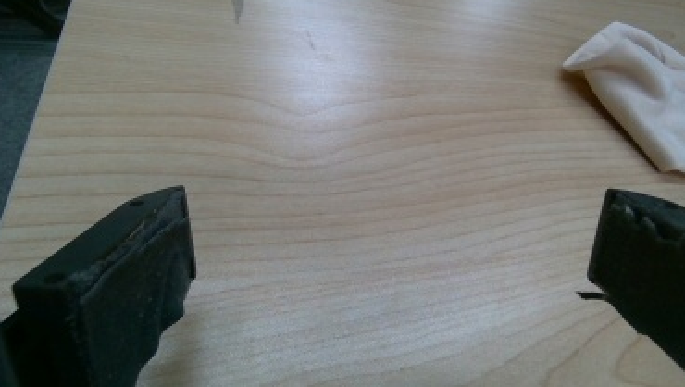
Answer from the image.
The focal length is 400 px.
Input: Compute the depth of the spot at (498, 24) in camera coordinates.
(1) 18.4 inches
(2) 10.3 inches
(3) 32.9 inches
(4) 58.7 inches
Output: 2
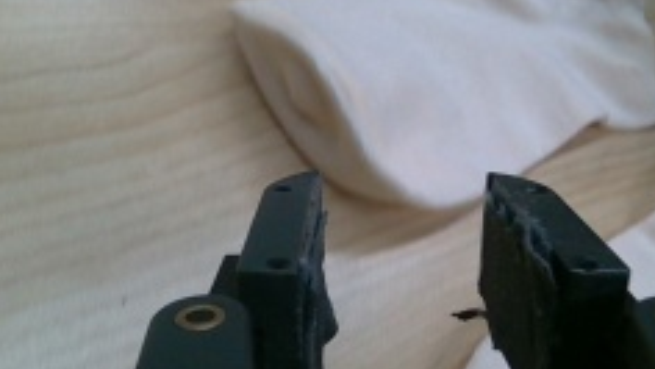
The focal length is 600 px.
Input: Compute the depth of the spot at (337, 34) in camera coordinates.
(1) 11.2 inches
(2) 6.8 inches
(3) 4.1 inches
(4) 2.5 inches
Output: 2
